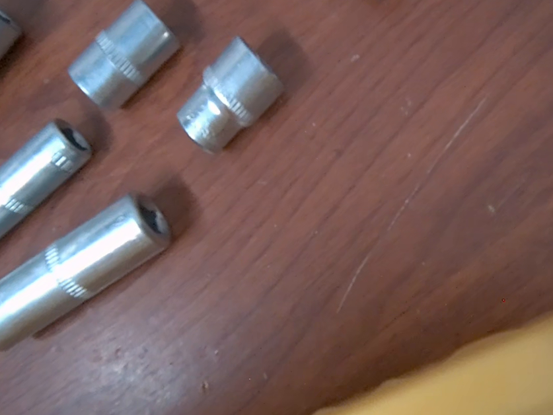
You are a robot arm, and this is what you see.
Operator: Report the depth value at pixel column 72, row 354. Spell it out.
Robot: One hundred fifteen millimetres.
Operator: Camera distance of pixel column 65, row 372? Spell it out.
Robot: One hundred fifteen millimetres.
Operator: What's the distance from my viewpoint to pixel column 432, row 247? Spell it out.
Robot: Ninety-seven millimetres.
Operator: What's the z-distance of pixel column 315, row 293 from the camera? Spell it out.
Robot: One hundred two millimetres.
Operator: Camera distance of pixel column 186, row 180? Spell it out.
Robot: One hundred thirteen millimetres.
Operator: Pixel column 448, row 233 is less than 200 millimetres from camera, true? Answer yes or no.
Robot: Yes.
